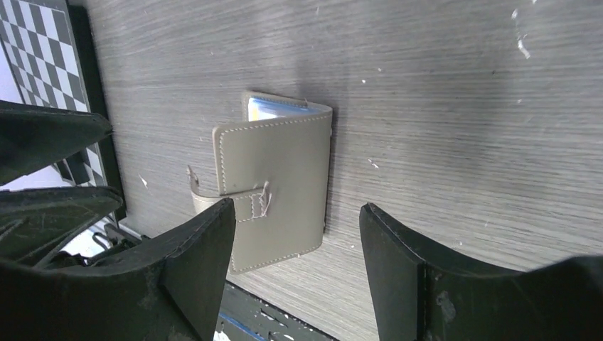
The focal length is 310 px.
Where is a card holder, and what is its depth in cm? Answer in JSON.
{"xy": [277, 185], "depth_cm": 19.4}
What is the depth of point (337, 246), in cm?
24.0
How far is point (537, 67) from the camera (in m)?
0.13
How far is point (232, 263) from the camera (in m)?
0.20
